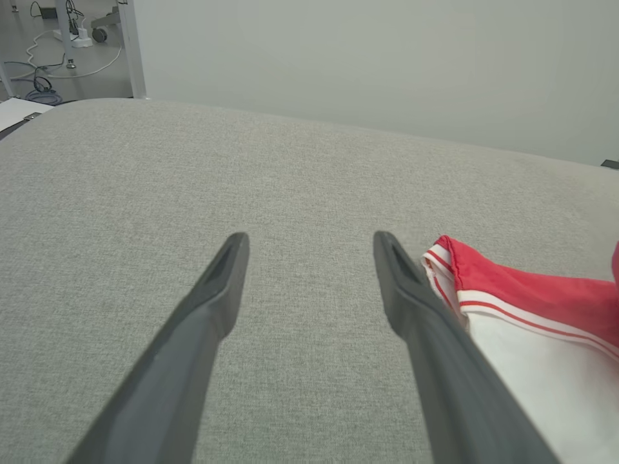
Which one is less deep in the scene, point (x=296, y=207) or point (x=430, y=156)?
=> point (x=296, y=207)
Which has the lower depth value, point (x=396, y=434) or point (x=356, y=216)?
=> point (x=396, y=434)
Depth reading at point (x=423, y=164) (inches)? Leave out the unit.
=> 16.1
